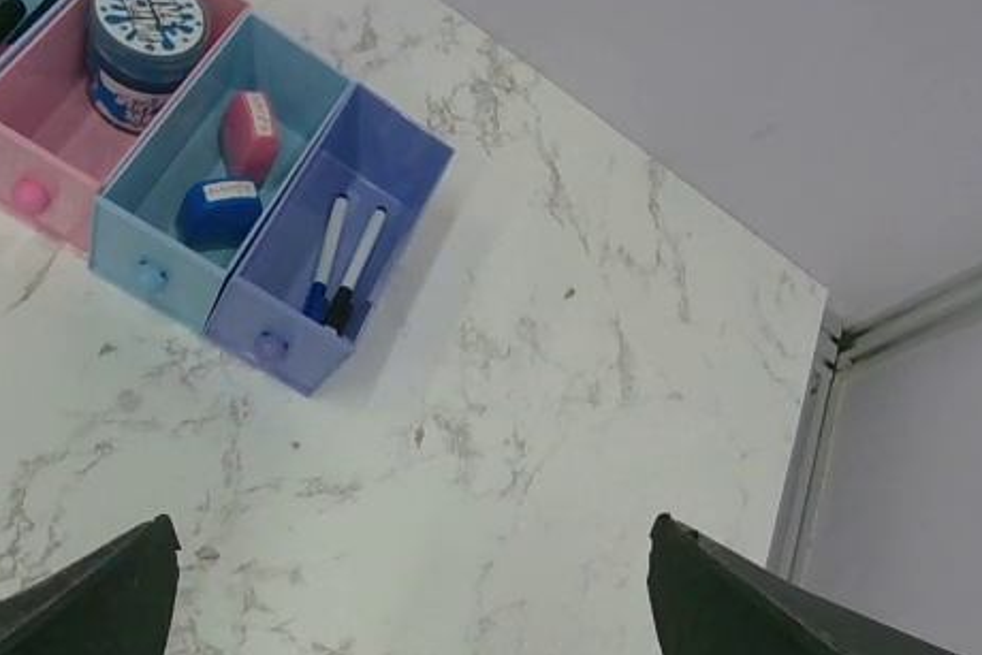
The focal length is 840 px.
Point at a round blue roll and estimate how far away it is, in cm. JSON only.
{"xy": [148, 26], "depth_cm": 45.9}
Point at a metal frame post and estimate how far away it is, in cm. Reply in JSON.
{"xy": [810, 442], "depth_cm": 69.0}
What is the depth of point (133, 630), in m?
0.125
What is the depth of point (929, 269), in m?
0.679
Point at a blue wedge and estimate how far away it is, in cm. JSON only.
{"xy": [212, 208], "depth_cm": 46.5}
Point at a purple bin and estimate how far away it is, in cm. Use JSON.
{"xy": [287, 314], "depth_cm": 43.7}
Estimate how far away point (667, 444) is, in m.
0.609
